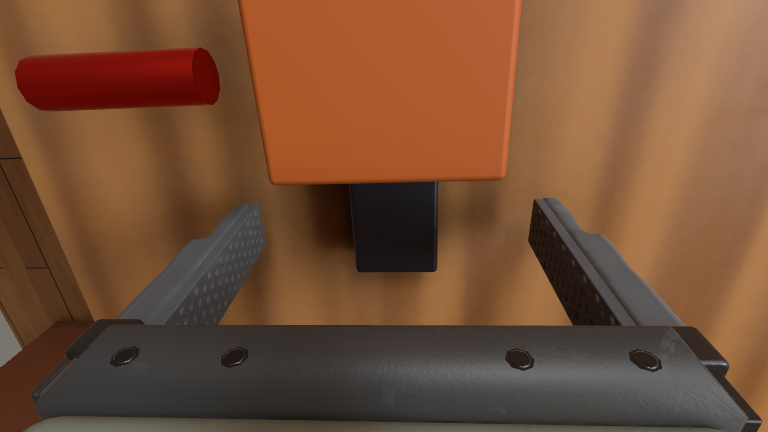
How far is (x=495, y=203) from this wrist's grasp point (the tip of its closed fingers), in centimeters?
4.8

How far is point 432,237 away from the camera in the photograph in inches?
6.31

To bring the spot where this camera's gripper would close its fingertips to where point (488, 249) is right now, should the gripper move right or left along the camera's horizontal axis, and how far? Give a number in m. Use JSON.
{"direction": "right", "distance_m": 0.045}

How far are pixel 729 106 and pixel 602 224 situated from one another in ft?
0.21

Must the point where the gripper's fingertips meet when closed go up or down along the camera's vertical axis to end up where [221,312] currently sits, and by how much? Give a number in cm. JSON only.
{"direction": "down", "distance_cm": 2.9}

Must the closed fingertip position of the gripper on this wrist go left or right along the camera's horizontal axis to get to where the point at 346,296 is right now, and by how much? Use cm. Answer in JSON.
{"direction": "left", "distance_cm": 2.3}

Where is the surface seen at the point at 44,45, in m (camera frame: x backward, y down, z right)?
(-0.157, -0.068, -0.136)

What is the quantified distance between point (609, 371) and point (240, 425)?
0.194ft

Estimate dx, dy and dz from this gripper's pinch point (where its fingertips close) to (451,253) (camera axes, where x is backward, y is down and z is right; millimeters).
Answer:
(-23, 15, 28)

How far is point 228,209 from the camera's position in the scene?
0.18 meters

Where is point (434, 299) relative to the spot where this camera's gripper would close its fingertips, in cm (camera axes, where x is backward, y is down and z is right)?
(-3.5, 4.0, 2.1)

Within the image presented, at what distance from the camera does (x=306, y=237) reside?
0.615ft

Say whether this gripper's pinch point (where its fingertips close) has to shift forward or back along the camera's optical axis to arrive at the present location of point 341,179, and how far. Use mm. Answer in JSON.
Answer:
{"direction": "back", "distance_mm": 62}

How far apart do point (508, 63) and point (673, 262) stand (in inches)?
6.02

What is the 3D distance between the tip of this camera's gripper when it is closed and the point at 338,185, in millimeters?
32

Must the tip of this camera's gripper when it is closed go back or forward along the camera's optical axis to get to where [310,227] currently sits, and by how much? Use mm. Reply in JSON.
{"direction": "forward", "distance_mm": 21}

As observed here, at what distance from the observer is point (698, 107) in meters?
0.15

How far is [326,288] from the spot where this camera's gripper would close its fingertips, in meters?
0.06

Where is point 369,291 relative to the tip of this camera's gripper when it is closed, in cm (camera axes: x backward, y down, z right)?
(-3.5, 3.6, -1.1)

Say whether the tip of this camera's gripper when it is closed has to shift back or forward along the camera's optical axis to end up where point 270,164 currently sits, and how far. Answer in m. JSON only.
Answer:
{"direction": "back", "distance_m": 0.063}
